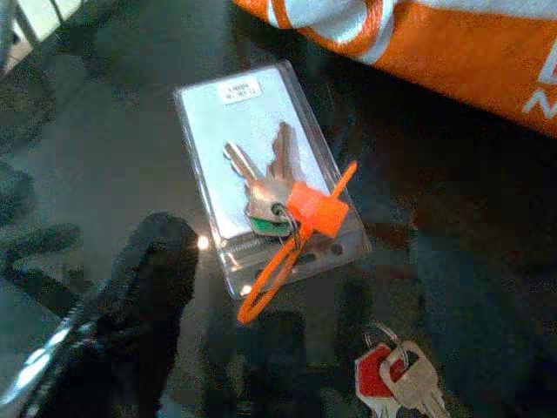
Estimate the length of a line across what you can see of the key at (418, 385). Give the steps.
True span ≈ 1.8 cm
Opposite edges: (398, 400), (436, 372)
Apparent span = √((436 − 398)² + (400 − 372)²) = 47 px
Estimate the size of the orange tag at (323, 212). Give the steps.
True span ≈ 2.4 cm
Opposite edges: (289, 196), (342, 222)
Apparent span = √((342 − 289)² + (222 − 196)²) = 59 px
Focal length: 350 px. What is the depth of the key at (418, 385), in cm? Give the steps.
Distance from the camera = focal length × true span / apparent span = 350 × 1.8 / 47 = 13.4 cm
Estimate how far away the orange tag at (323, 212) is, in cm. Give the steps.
Distance from the camera = focal length × true span / apparent span = 350 × 2.4 / 59 = 14.2 cm
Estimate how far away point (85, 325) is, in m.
0.060
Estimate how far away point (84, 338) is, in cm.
5.8
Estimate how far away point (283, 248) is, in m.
0.147
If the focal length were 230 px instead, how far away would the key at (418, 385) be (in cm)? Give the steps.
Distance from the camera = focal length × true span / apparent span = 230 × 1.8 / 47 = 8.8 cm
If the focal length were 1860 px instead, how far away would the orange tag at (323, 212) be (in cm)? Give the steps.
Distance from the camera = focal length × true span / apparent span = 1860 × 2.4 / 59 = 75.7 cm
